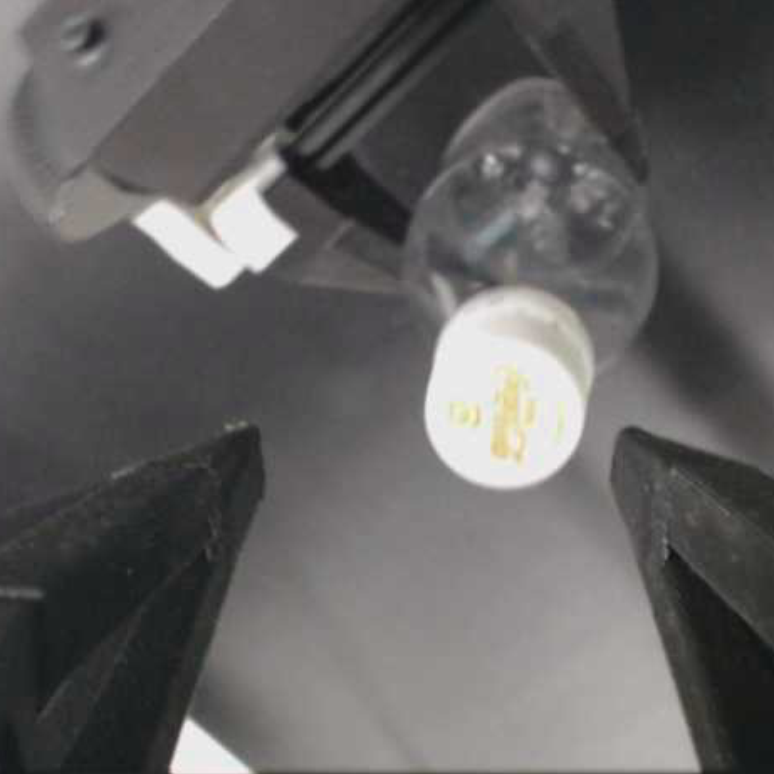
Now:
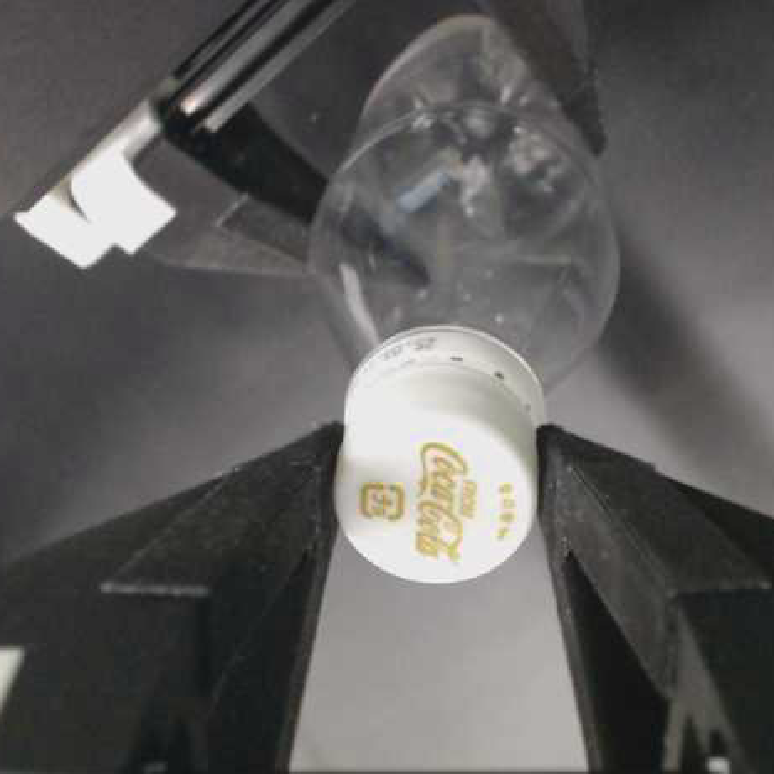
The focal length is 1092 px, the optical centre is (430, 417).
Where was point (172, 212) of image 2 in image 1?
[292, 236]
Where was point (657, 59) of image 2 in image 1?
[693, 109]
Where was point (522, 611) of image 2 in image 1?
[601, 620]
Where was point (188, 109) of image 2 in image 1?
[305, 153]
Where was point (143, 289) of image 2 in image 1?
[256, 331]
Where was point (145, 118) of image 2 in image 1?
[271, 162]
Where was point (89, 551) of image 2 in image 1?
on the gripper
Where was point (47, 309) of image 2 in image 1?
[175, 352]
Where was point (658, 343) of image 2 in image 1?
[712, 360]
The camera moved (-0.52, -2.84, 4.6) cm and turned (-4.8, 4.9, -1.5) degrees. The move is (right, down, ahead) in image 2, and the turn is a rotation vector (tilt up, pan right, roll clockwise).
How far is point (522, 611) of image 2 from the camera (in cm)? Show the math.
Match in image 1: (601, 620)
Lens distortion: small
With the camera's turn undone = (601, 620) rotated by (4.8, -4.9, 1.5) degrees = (501, 528)
Disparity in y = 528 − 611 = -83 px
Pixels from centre = 528 − 417 = 111 px
Depth = (focal length × move down − pixels from centre × move ahead) ÷ disparity = (1092 × (-2.84) − 111 × 4.6) ÷ (-83) = (-3101.28 − 510.6) ÷ (-83) = -3611.88 ÷ (-83) = 43.5 cm
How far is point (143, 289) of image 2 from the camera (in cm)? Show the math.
Match in image 1: (256, 331)
Lens distortion: small
With the camera's turn undone = (256, 331) rotated by (4.8, -4.9, 1.5) degrees = (160, 230)
Disparity in y = 230 − 289 = -59 px
Pixels from centre = 230 − 417 = -187 px
Depth = (focal length × move down − pixels from centre × move ahead) ÷ disparity = (1092 × (-2.84) − (-187) × 4.6) ÷ (-59) = (-3101.28 − (-860.2)) ÷ (-59) = -2241.08 ÷ (-59) = 38.0 cm
